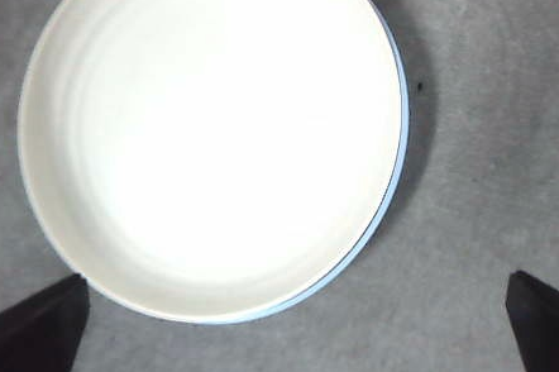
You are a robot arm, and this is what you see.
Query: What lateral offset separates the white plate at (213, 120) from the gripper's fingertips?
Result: Maybe 0.048 m left.
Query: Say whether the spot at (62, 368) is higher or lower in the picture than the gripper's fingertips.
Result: In the picture, the spot at (62, 368) appears lower than the gripper's fingertips.
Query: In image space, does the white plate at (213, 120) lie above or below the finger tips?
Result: In the image, the white plate at (213, 120) is above the finger tips.
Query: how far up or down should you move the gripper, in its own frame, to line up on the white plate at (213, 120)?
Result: Move the gripper 0.026 m down.
